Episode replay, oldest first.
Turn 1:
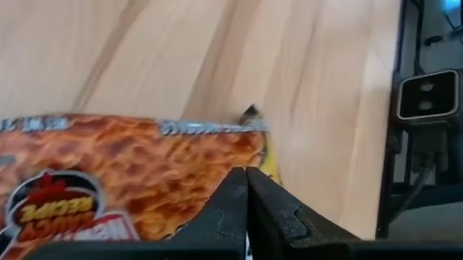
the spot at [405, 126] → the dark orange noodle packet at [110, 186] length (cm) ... 25.5
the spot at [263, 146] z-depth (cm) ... 13.2
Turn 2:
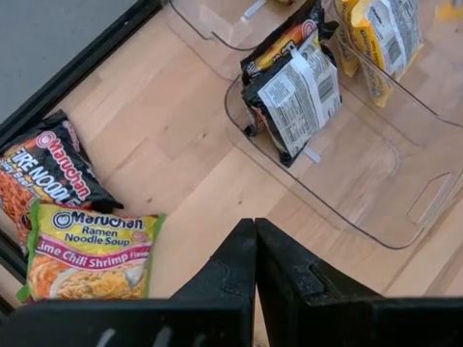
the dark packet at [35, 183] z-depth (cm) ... 35.3
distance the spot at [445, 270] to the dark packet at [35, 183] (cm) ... 54.2
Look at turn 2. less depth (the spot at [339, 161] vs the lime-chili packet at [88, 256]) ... lime-chili packet at [88, 256]
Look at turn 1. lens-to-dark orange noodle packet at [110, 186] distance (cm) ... 9.1
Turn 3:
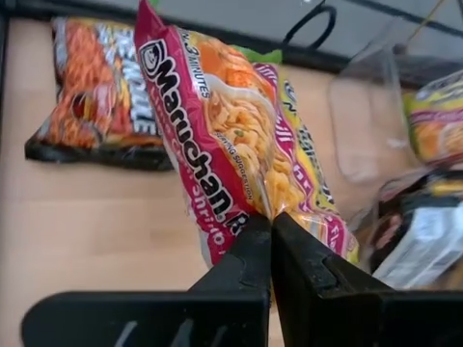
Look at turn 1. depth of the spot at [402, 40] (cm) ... 31.2
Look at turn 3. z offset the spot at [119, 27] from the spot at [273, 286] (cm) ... 18.8
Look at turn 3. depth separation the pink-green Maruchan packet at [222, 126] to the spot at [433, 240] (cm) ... 15.3
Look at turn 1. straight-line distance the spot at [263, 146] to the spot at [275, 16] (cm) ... 11.2
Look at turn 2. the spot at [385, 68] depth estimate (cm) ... 39.2
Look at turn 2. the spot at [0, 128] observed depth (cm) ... 37.2
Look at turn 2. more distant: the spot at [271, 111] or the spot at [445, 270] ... spot at [445, 270]
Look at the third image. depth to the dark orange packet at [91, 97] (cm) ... 24.3
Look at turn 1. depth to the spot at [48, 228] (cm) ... 8.0
